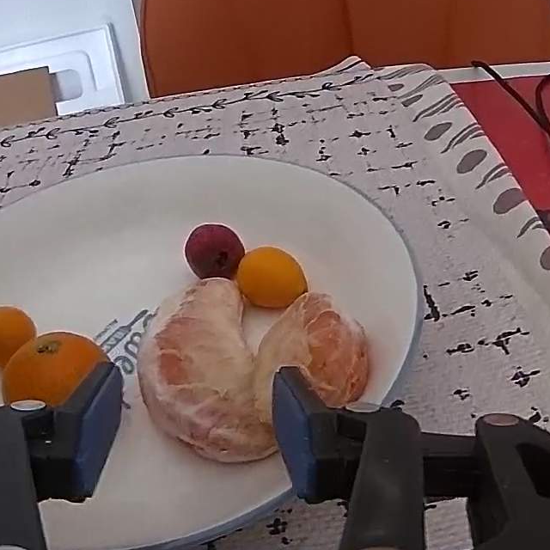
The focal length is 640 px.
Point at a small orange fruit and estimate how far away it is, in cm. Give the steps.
Position in the image: (268, 271)
Edge pixels: (246, 297), (293, 258)
Size in pixels = √((293 − 246)² + (297 − 258)²) = 61 px
Real size ≈ 2.3 cm
Depth = focal length × real size / size in pixels = 640 × 2.3 / 61 = 24.1 cm
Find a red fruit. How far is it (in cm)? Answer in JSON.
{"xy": [216, 248], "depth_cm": 26.3}
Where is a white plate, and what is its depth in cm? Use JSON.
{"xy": [87, 252], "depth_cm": 29.3}
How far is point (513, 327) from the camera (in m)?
0.217
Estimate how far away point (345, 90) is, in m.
0.433
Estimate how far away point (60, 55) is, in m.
1.674
